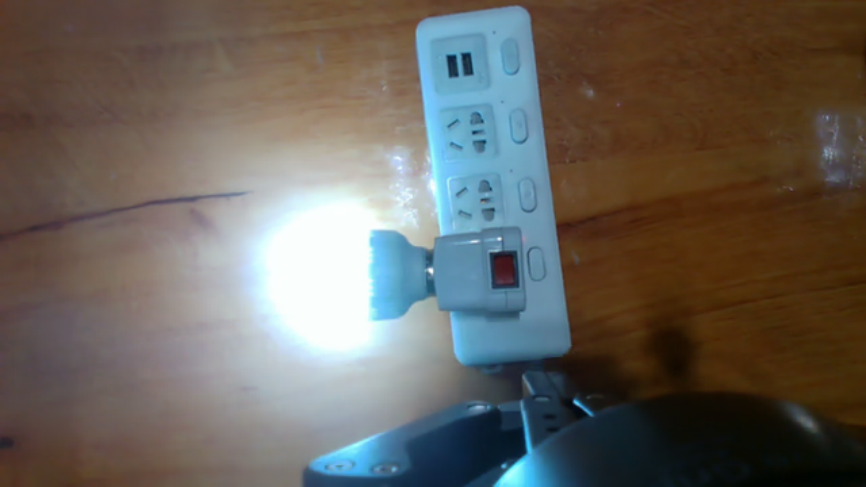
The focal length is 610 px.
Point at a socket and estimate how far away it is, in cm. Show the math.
Pixel: (476, 204)
Edge pixels: (451, 205), (502, 199)
Size in the image = sqrt((502 - 451)^2 + (205 - 199)^2) = 51 px
Real size ≈ 3.1 cm
Distance from the camera = focal length * real size / size in the image = 610 * 3.1 / 51 = 37.1 cm
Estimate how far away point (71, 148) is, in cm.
40.9
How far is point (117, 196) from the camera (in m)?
0.407
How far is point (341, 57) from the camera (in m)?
0.405
